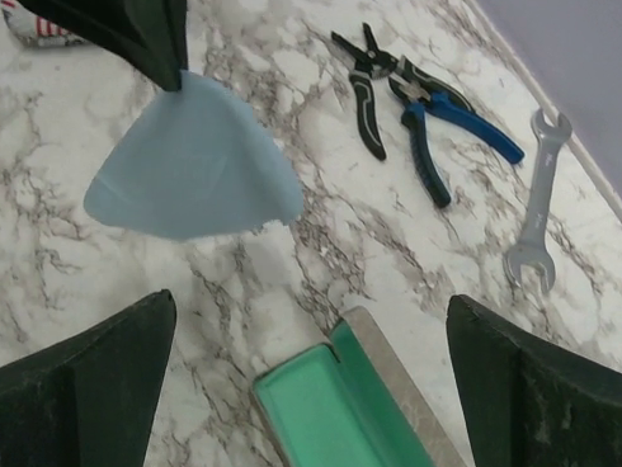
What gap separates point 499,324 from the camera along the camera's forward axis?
0.115 metres

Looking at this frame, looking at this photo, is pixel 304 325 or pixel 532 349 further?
pixel 304 325

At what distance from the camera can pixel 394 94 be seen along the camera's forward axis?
20.04 inches

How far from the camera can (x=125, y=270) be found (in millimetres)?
376

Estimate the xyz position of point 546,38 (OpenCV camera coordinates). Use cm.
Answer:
(26.2, -21.7, 54.5)

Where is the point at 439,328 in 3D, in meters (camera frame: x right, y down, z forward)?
(0.105, 0.077, 0.399)

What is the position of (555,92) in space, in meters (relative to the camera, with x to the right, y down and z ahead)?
(0.275, -0.159, 0.551)

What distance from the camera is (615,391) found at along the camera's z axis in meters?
0.074

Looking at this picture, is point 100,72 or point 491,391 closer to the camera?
point 491,391

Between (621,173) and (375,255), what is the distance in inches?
11.57

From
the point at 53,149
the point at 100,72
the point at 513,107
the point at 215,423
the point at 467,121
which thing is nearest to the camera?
the point at 215,423

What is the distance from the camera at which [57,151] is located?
0.412 m

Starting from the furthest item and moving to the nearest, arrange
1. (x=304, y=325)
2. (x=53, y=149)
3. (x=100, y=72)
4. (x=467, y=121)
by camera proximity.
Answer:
(x=467, y=121), (x=100, y=72), (x=53, y=149), (x=304, y=325)

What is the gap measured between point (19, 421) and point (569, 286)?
460 millimetres

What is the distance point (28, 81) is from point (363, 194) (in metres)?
0.308

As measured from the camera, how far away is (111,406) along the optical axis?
0.354 ft

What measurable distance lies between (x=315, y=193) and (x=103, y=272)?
0.182 meters

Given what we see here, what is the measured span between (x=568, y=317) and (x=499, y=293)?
0.216ft

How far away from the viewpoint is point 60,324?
13.79 inches

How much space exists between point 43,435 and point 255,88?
43.3 cm

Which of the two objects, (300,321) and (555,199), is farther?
(555,199)

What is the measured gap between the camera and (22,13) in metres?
0.434

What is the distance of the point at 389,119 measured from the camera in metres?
0.493
